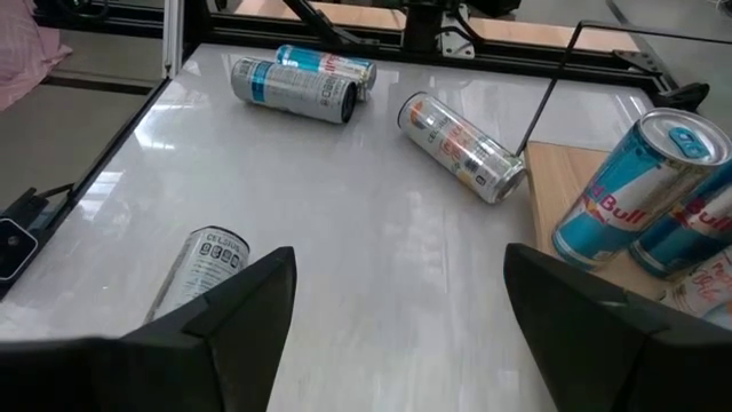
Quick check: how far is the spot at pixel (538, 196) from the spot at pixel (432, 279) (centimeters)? Around 13.5 centimeters, point to point.
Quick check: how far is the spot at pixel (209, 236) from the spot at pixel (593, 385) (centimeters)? Around 29.3 centimeters, point to point.
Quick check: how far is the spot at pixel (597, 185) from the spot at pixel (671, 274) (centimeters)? Around 11.1 centimeters, point to point.
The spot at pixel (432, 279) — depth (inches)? The camera is 14.0 inches from the spot at pixel (432, 279).
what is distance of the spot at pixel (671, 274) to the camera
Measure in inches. I'd say 11.8 inches.
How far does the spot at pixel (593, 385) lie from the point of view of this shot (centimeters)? Its depth is about 7.1 centimeters.
